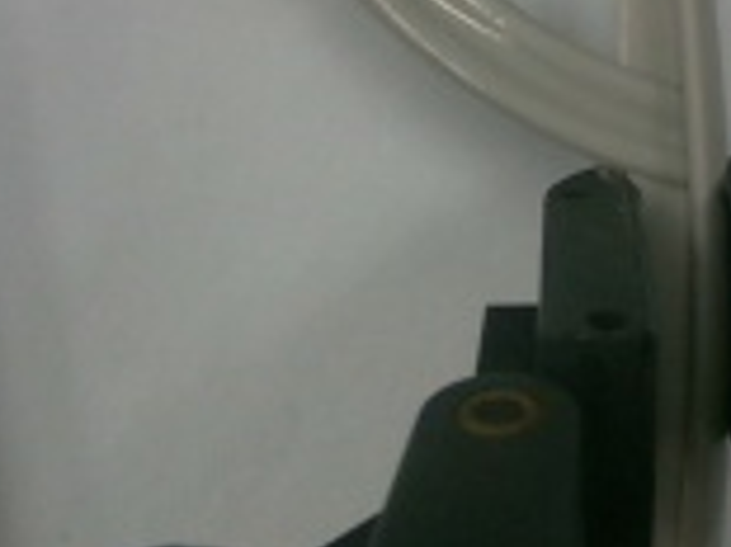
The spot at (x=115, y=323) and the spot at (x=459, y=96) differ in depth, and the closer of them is the spot at (x=459, y=96).
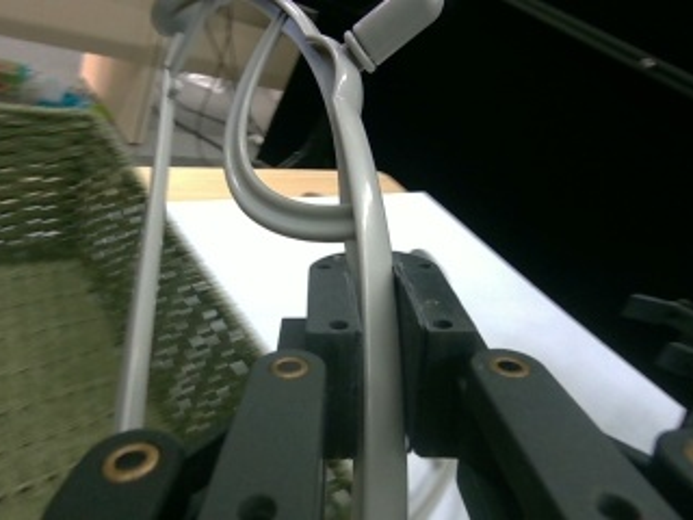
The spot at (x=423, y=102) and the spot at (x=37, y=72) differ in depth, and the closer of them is the spot at (x=423, y=102).
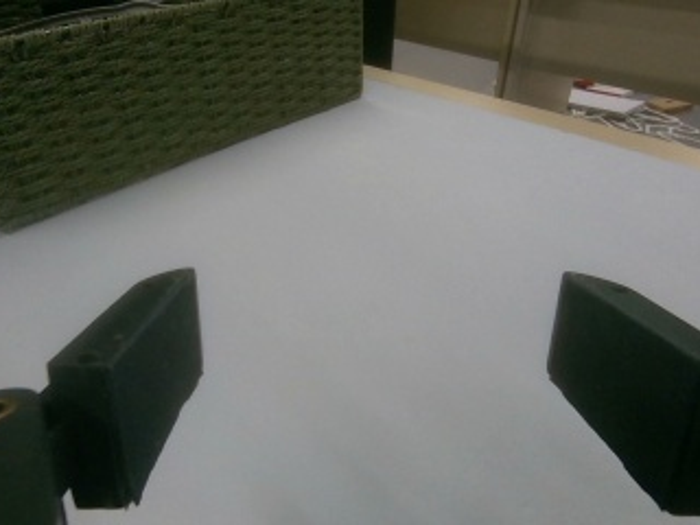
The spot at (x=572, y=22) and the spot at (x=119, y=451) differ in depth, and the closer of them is the spot at (x=119, y=451).
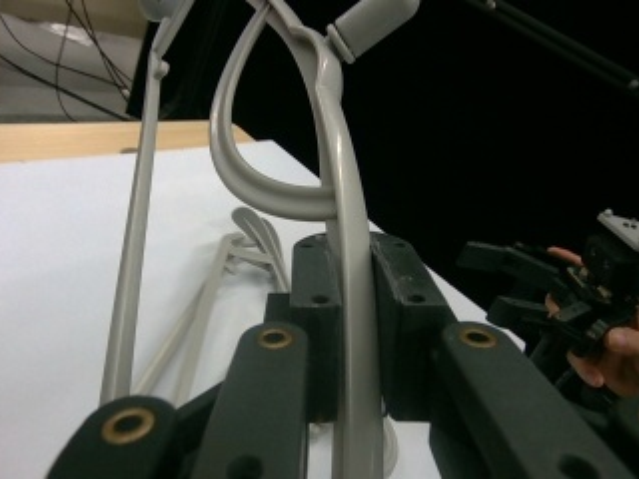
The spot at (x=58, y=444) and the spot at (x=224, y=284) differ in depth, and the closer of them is the spot at (x=58, y=444).
